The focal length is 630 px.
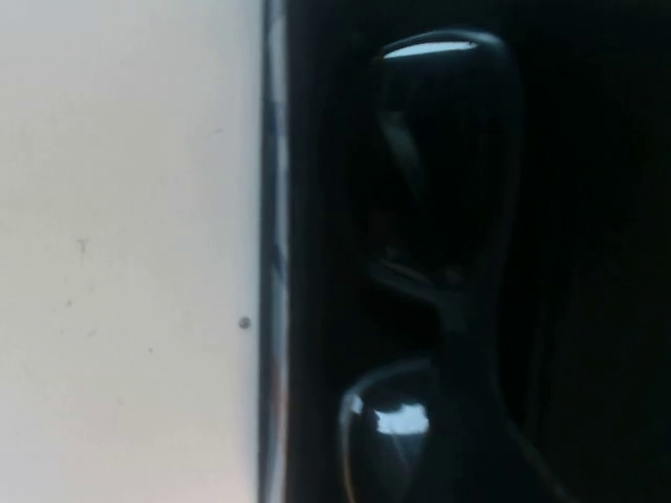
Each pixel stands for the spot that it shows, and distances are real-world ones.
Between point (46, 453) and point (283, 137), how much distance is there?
102mm

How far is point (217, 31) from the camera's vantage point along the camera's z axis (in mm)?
149

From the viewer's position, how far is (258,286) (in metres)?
0.163

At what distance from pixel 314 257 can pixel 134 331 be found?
5.0 cm

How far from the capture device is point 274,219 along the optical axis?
15.9 centimetres

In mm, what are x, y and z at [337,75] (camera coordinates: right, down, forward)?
(1, -45, 153)

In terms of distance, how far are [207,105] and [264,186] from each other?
0.023 meters

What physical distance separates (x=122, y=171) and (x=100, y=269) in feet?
0.083

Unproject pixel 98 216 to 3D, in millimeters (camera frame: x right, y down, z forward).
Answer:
(-57, -12, 155)

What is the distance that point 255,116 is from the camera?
0.154m

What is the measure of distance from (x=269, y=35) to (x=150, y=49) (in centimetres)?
2.8

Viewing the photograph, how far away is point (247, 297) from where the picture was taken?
0.164 meters

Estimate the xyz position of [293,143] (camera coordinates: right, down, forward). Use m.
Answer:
(-0.010, -0.030, 0.156)

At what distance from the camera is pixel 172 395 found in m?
0.169

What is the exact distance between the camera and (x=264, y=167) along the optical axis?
15.7 cm

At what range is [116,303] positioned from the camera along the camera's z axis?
6.32 inches

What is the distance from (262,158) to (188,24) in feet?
0.113

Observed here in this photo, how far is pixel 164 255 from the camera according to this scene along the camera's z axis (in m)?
0.159
